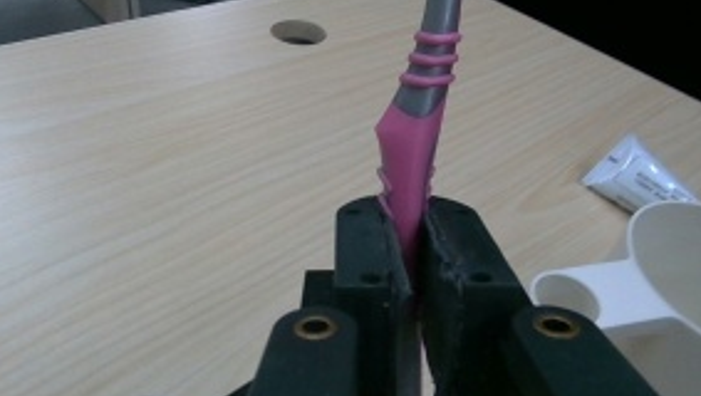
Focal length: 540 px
Operator: Which sits closer to the camera, point (271, 139) or point (8, 179), in this frame?
Robot: point (8, 179)
Operator: the depth at point (645, 189)? Answer in centimeters.
Robot: 33.8 centimeters
Operator: Is the gap between the camera and point (335, 105) smaller than 90 centimeters? Return a boolean.
Robot: true
Operator: If I drew a straight line from point (335, 105) to point (107, 16), how long would it be? Answer in centimeters.
Robot: 164.9 centimeters
Operator: What's the z-distance of point (481, 120) from the camera? Answer in centimeters.
Robot: 41.5 centimeters
Operator: Ranking point (184, 164) and point (107, 16) by distance from the camera, which comes out farther?
Robot: point (107, 16)
Operator: Straight-line distance, point (645, 189) to point (481, 120)? Answer in centimeters.
Robot: 12.8 centimeters
Operator: Work out how far point (8, 179) is from point (271, 139). Answer in centimeters.
Robot: 15.3 centimeters
